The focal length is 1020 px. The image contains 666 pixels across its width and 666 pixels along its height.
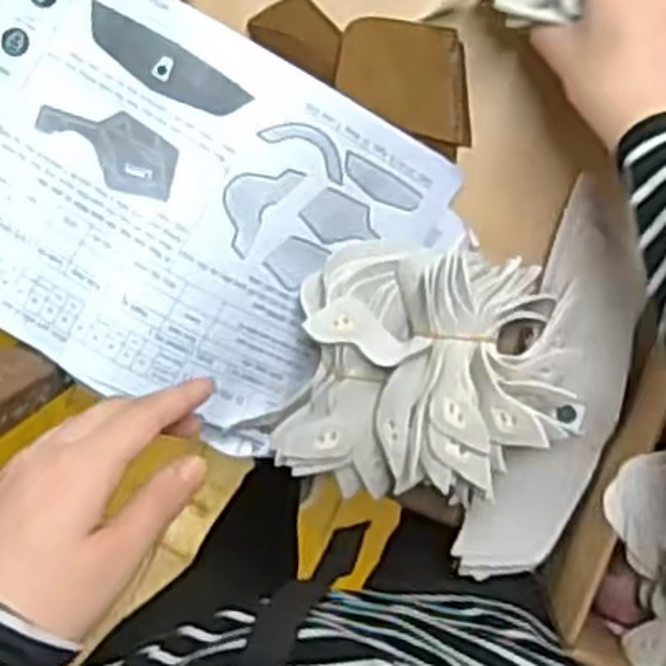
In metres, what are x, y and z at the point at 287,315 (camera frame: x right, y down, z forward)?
(-0.028, -0.012, 0.613)

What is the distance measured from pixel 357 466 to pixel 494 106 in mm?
234

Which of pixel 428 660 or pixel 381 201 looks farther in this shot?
pixel 381 201

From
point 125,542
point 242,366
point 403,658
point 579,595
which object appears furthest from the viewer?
point 242,366

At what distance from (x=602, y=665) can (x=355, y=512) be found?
2.653ft

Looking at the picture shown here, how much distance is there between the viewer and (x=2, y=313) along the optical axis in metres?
0.578

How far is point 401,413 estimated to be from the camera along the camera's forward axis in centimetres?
58.8

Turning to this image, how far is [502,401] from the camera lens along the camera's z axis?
1.795 feet

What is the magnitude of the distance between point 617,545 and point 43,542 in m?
0.302

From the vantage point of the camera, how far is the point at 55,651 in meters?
0.368

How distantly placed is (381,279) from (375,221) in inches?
1.75

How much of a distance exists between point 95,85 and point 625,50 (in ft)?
0.953

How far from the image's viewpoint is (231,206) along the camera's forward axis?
22.61 inches

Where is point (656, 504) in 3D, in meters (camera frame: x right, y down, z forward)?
(0.159, 0.082, 0.525)

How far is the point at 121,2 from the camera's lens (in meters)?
0.549

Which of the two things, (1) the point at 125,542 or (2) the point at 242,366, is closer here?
(1) the point at 125,542

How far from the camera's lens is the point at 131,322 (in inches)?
22.93

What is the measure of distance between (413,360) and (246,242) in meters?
0.116

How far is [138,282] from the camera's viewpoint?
1.899 ft

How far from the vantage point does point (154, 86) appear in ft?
1.843

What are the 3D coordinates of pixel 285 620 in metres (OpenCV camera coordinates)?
(-0.022, 0.126, 0.482)

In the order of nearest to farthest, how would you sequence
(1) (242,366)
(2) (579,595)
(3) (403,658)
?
(3) (403,658)
(2) (579,595)
(1) (242,366)
